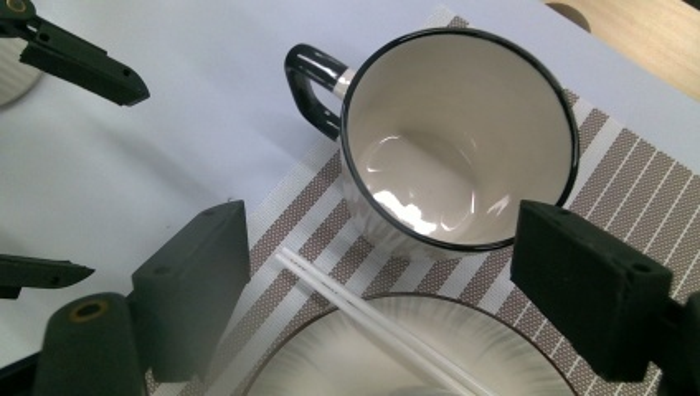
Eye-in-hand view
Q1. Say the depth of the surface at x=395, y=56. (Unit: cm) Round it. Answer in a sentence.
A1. It's 14cm away.

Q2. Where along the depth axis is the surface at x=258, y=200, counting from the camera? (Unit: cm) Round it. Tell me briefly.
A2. Somewhere near 22cm.

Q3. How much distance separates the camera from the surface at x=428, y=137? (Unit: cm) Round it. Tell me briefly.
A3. Looks like 23cm.

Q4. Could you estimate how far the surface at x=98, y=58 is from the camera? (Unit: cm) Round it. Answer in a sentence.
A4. It's 14cm away.

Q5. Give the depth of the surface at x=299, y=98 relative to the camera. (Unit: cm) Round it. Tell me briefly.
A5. Approximately 19cm.

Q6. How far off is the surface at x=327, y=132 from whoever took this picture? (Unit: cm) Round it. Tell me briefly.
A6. About 21cm from the camera.

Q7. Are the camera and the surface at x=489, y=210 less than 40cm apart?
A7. Yes.

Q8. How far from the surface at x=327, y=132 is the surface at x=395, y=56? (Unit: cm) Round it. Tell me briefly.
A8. Straight line: 7cm.

